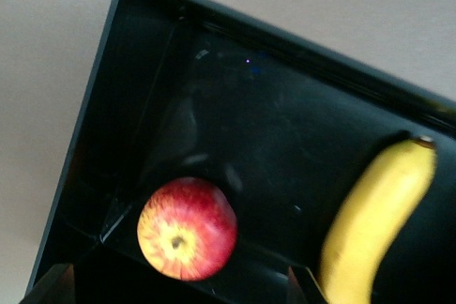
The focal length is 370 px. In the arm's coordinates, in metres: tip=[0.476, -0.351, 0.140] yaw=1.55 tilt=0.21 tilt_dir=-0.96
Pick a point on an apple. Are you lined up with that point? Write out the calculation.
Apple: at (187, 229)
Spot straight below the gripper: (212, 207)
Offset right in the picture ~ -0.017 m
Offset up in the picture ~ -0.012 m
Picture right, in the arm's axes = (cos(yaw), sin(yaw)) = (cos(1.55), sin(1.55)) = (0.021, 1.000)
Picture up, in the arm's axes = (-sin(yaw), cos(yaw)) = (-1.000, 0.021)
Move = offset right * picture right + offset up * picture up = -0.017 * (0.021, 1.000) + (-0.012) * (-1.000, 0.021) = (0.012, -0.017) m
New position = tip + move = (0.476, -0.351) + (0.012, -0.017) = (0.488, -0.368) m
Length of the move = sqrt(0.012**2 + (-0.017)**2) = 0.021 m
Lined up (within 0.02 m)? 0.021 >= 0.02, so no
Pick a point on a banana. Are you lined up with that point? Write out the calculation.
Banana: at (393, 184)
Spot straight below the gripper: (212, 207)
Offset right in the picture ~ 0.124 m
Offset up in the picture ~ 0.017 m
Picture right, in the arm's axes = (cos(yaw), sin(yaw)) = (cos(1.55), sin(1.55)) = (0.021, 1.000)
Picture up, in the arm's axes = (-sin(yaw), cos(yaw)) = (-1.000, 0.021)
Move = offset right * picture right + offset up * picture up = 0.124 * (0.021, 1.000) + 0.017 * (-1.000, 0.021) = (-0.014, 0.124) m
New position = tip + move = (0.476, -0.351) + (-0.014, 0.124) = (0.462, -0.227) m
Length of the move = sqrt((-0.014)**2 + 0.124**2) = 0.125 m
Lined up (within 0.02 m)? 0.125 >= 0.02, so no
